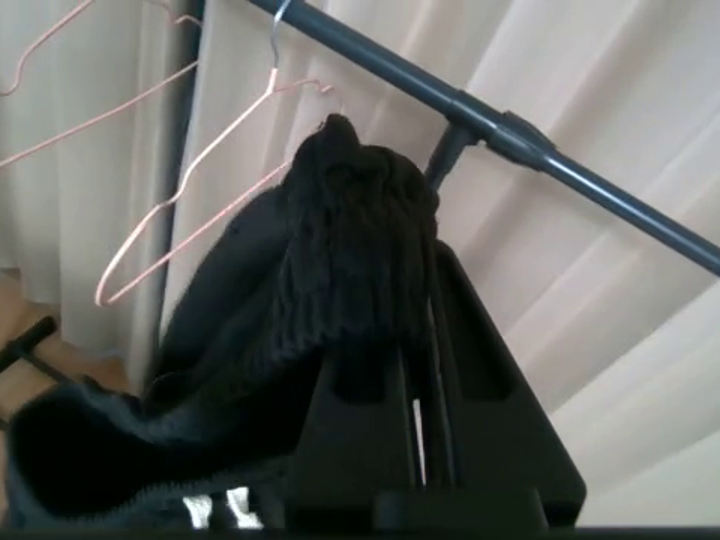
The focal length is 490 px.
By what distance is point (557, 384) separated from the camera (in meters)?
0.79

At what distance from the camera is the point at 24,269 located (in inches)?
50.90

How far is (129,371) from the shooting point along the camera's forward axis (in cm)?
131.5

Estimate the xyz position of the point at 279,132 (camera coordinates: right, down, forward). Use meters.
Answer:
(-0.122, -0.210, 0.755)

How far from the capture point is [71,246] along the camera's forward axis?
3.565 ft

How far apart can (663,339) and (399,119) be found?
46.6 centimetres

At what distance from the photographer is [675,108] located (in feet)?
1.62

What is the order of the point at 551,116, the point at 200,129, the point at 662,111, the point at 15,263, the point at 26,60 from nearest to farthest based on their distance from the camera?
1. the point at 662,111
2. the point at 551,116
3. the point at 200,129
4. the point at 26,60
5. the point at 15,263

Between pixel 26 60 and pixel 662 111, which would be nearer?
pixel 662 111

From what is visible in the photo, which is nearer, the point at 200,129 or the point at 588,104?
the point at 588,104

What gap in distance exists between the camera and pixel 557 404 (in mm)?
801

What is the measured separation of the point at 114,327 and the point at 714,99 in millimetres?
1366

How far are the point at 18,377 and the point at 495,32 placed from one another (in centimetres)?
137.4

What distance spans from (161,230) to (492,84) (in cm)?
67.9

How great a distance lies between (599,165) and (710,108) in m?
0.12

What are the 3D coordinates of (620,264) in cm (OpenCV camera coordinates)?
(34.8, -0.7, 64.7)

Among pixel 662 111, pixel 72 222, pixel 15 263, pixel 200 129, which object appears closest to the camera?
pixel 662 111

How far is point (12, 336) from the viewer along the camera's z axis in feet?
4.34

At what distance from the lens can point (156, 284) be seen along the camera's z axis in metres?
1.07

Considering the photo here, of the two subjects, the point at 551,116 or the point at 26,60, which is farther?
the point at 26,60

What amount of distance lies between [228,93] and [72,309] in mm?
835

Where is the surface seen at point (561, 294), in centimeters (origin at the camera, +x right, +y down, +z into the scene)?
(29.0, 3.6, 69.7)

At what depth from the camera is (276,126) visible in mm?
769
